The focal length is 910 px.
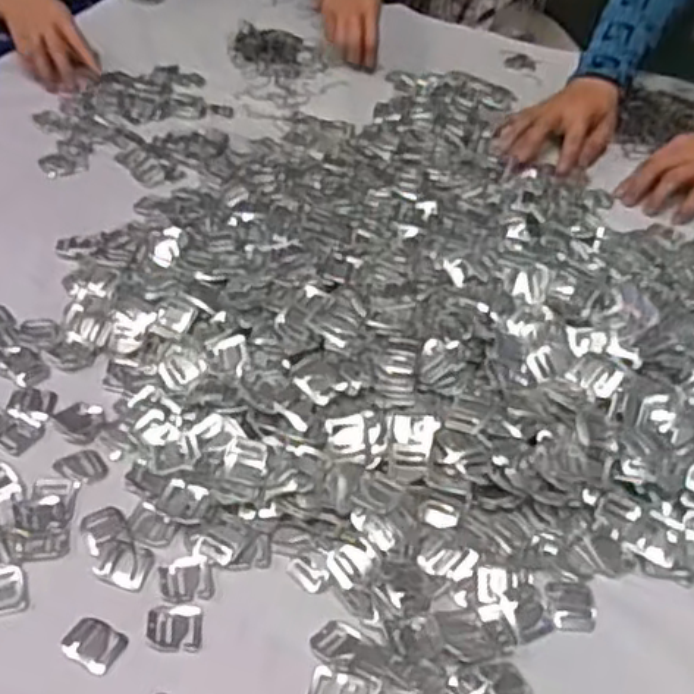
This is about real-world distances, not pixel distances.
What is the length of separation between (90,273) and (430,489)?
1.214 ft

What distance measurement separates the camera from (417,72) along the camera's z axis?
3.870 ft

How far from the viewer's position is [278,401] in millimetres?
653

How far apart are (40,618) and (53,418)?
0.576 feet

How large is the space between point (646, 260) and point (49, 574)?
2.027 feet

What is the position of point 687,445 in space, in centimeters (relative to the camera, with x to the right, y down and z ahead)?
(24.9, 7.4, 68.7)

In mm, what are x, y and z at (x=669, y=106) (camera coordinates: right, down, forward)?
(390, -288, 1182)

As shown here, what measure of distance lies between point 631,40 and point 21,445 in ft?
2.694

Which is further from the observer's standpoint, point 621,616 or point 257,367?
point 257,367

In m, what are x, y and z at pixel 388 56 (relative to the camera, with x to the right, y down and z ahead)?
(0.050, -0.371, 1.227)

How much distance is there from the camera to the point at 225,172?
952mm

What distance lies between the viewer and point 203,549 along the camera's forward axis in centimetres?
59.6

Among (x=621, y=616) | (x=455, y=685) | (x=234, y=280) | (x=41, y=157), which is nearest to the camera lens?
(x=455, y=685)

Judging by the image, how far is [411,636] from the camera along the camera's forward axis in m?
0.562

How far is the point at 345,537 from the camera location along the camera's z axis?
613 millimetres

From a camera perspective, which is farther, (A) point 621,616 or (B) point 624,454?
(B) point 624,454

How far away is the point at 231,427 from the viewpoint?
0.661 meters

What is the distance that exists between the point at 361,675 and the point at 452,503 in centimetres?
14.9

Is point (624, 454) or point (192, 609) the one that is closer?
point (192, 609)

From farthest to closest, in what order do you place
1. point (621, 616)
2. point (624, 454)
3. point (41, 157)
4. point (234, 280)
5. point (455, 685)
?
point (41, 157) → point (234, 280) → point (624, 454) → point (621, 616) → point (455, 685)

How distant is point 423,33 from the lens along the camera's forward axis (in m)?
1.288

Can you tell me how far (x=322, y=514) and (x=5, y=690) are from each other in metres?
0.232

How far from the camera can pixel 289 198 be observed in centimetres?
88.7
